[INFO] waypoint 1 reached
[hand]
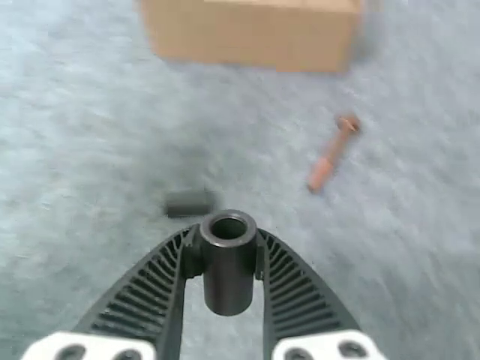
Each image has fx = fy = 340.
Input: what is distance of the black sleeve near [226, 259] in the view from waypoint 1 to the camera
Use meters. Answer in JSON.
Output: {"value_m": 0.115}
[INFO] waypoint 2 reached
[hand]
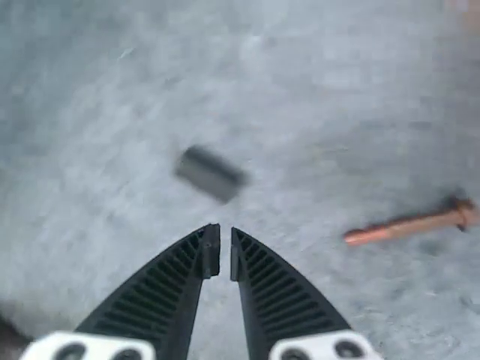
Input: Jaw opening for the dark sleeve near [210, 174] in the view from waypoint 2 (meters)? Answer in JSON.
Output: {"value_m": 0.024}
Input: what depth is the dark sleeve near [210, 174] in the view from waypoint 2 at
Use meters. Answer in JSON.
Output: {"value_m": 0.191}
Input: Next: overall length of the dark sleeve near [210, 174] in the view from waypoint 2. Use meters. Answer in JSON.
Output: {"value_m": 0.040}
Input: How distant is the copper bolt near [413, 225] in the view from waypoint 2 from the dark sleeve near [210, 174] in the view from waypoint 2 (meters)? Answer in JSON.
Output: {"value_m": 0.125}
